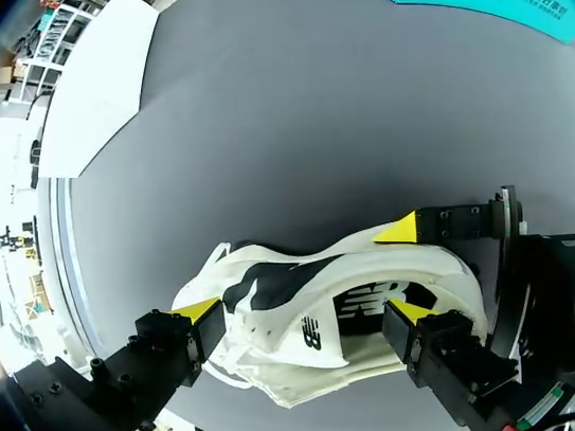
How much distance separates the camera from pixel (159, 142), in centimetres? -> 26.8 centimetres.
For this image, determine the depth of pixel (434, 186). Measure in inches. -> About 6.4 inches.
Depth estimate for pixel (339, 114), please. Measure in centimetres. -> Approximately 18.8 centimetres.
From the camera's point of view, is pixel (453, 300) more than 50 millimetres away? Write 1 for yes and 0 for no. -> 1
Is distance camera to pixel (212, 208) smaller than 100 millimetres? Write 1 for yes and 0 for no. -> 0
